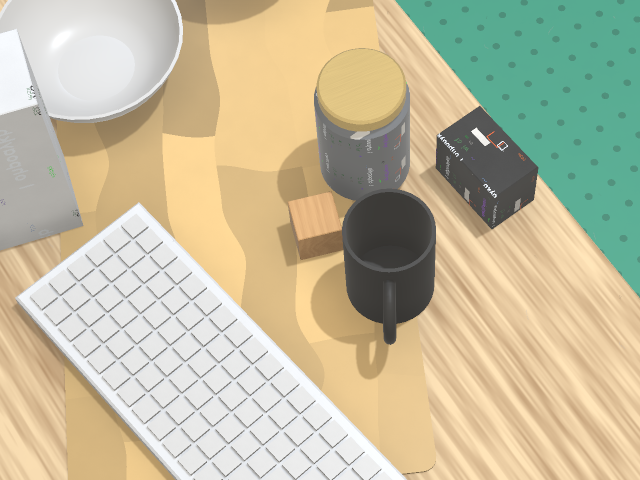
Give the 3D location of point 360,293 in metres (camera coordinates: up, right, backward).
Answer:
(-0.042, 0.032, -1.312)

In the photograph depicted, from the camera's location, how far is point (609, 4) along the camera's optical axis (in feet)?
7.480

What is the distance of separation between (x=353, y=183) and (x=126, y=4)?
280 millimetres

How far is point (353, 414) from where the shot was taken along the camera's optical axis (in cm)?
130.9

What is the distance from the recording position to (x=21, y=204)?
1.338 m

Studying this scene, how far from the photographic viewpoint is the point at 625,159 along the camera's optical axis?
7.115 feet

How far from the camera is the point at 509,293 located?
4.438 feet

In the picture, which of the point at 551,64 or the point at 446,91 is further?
the point at 551,64

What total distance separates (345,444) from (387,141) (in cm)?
23.9

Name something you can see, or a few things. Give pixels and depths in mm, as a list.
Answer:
- bowl (96, 52): 1472 mm
- block (316, 225): 1345 mm

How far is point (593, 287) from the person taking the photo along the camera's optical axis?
1.352 metres

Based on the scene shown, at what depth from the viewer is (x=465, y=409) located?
1.309 m

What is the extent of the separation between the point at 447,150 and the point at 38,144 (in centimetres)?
33.1

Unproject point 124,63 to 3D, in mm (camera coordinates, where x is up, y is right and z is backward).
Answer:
(155, -172, -1465)

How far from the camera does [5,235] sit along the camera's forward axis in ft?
4.500

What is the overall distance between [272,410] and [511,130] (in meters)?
0.983

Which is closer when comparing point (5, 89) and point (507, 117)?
point (5, 89)

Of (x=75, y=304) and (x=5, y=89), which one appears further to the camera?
(x=75, y=304)
